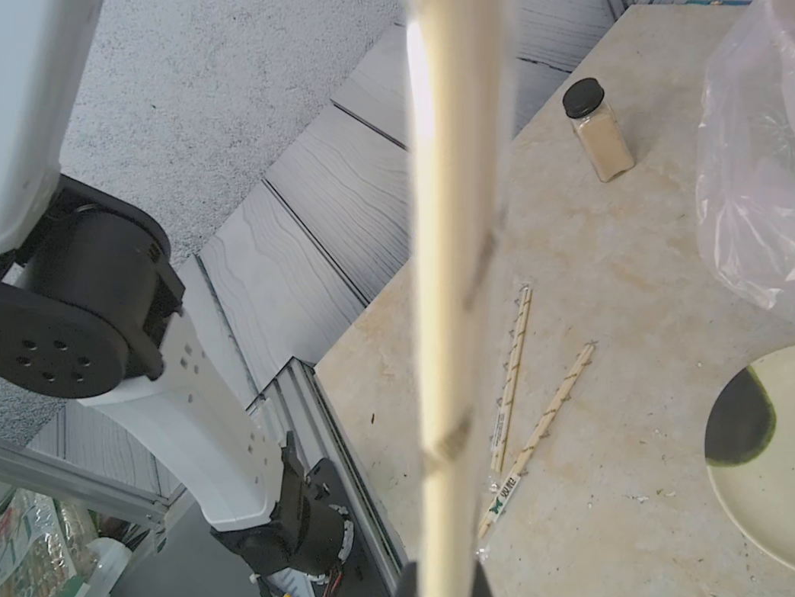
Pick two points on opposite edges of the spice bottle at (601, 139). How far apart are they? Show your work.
True size ≈ 10.7 cm
Opposite edges: (576, 82), (617, 174)
Apparent size = √((617 − 576)² + (174 − 82)²) = 101 px
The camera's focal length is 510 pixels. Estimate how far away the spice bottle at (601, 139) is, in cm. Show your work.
Depth = focal length × true size ÷ apparent size = 510 × 10.7 ÷ 101 = 54.0 cm
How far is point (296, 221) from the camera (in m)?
0.682
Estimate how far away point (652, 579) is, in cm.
36.2
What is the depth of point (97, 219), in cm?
26.6
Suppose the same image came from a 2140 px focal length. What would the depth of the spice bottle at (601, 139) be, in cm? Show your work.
Depth = focal length × true size ÷ apparent size = 2140 × 10.7 ÷ 101 = 226.7 cm
